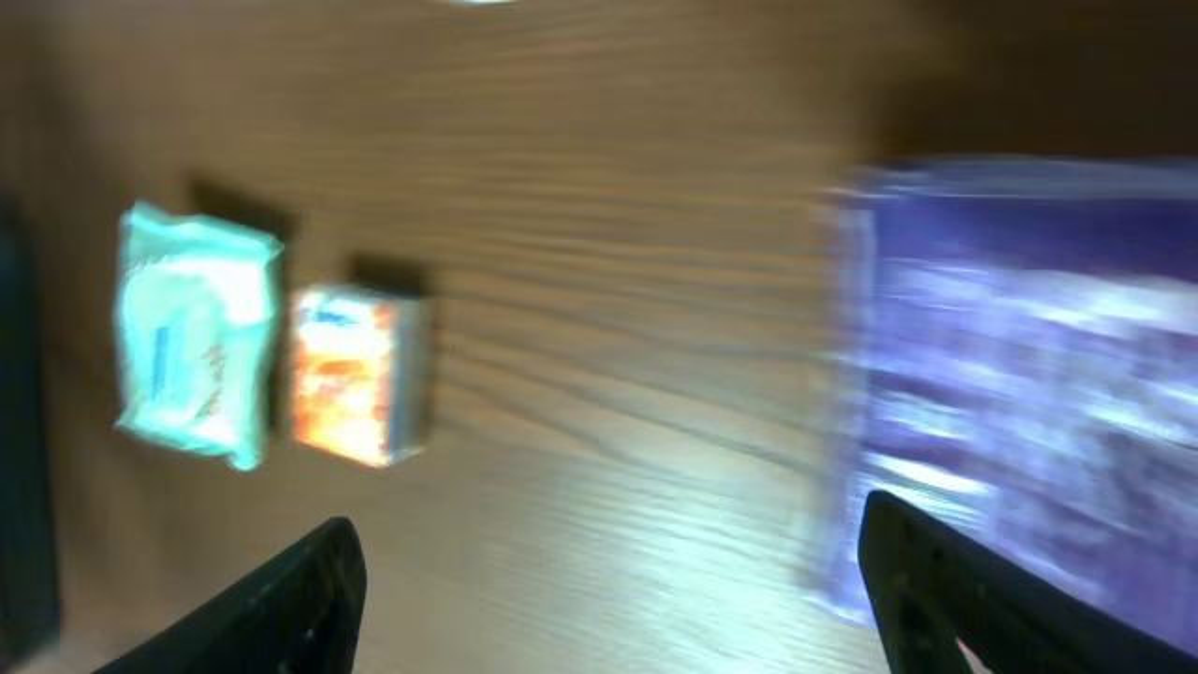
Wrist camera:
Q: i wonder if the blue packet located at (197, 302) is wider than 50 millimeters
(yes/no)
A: yes
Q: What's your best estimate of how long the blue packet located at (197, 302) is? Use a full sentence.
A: The longest side of the blue packet located at (197, 302) is approximately 120 millimeters.
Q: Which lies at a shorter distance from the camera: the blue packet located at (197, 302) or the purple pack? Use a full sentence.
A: Comparing how far the blue packet located at (197, 302) and the purple pack are from the camera, the nearer is the purple pack.
